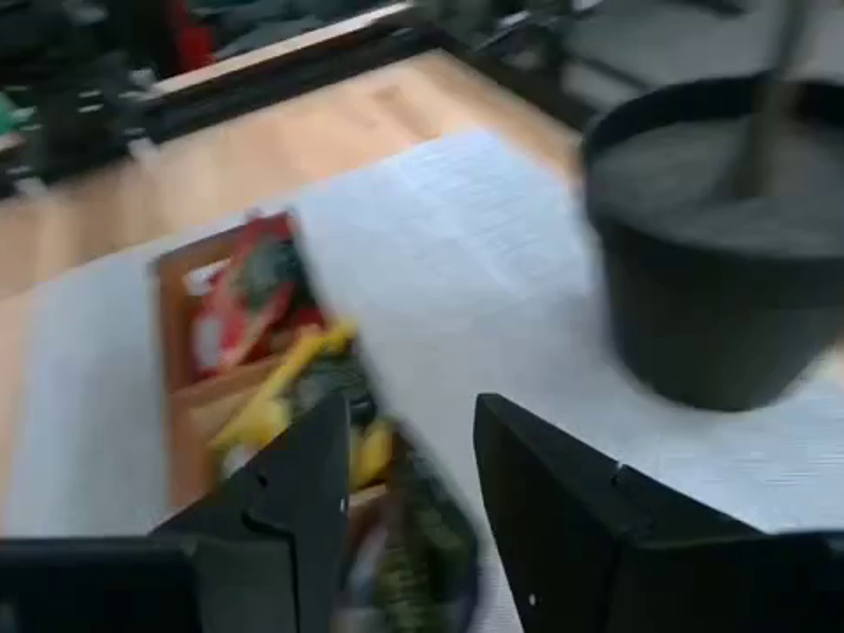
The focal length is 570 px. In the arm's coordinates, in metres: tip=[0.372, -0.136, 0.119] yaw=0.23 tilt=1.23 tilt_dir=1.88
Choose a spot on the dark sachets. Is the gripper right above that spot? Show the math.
Dark sachets: at (408, 538)
Where the gripper would land: (449, 533)
Gap right in the picture ≈ -0.011 m
Gap up in the picture ≈ 0.004 m
Picture right, in the arm's axes = (cos(yaw), sin(yaw)) = (cos(0.23), sin(0.23)) = (0.974, 0.228)
Picture up, in the arm's axes = (-sin(yaw), cos(yaw)) = (-0.228, 0.974)
Move = gap right * picture right + gap up * picture up = -0.011 * (0.974, 0.228) + 0.004 * (-0.228, 0.974) = (-0.012, 0.001) m
Goal = tip + move = (0.372, -0.136) + (-0.012, 0.001) = (0.360, -0.135) m
Distance to move = sqrt((-0.012)^2 + 0.001^2) = 0.012 m
Lined up (within 0.02 m)? 0.012 < 0.02, so yes
